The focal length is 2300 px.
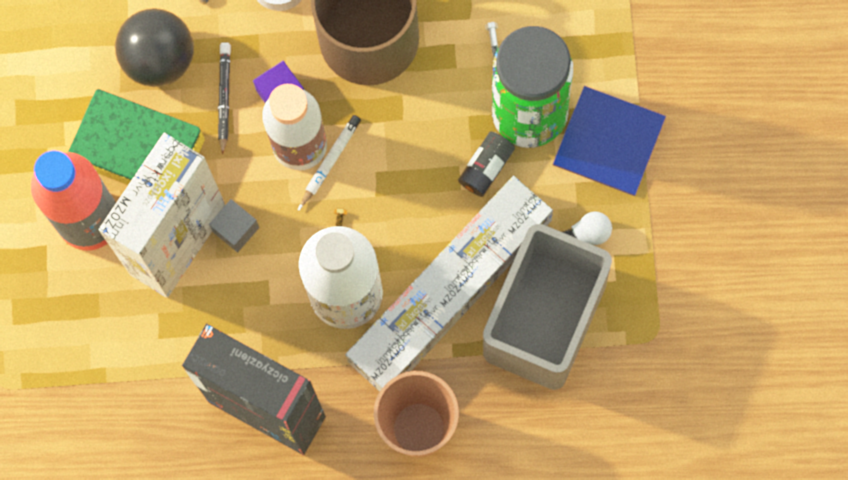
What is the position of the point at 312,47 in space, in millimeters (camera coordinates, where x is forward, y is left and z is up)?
(1980, 96, 165)

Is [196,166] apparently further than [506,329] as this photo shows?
No

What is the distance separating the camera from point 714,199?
194.1 cm

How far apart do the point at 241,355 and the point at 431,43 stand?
0.379 metres

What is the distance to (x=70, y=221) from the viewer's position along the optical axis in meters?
1.844

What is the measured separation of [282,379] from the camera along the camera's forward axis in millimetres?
1733

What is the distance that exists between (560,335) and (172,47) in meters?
0.402

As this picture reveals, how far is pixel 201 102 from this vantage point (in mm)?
1971

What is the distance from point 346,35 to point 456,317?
0.879 feet

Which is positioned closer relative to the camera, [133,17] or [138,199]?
[138,199]

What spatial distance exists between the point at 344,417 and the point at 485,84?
1.017 feet

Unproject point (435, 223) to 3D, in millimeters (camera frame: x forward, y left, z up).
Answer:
(1941, -10, 14)

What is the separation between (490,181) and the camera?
193.0 cm

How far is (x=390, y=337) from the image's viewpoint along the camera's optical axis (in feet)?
6.175

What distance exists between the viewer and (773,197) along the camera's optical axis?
1940 millimetres

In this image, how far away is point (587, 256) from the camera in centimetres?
186.6
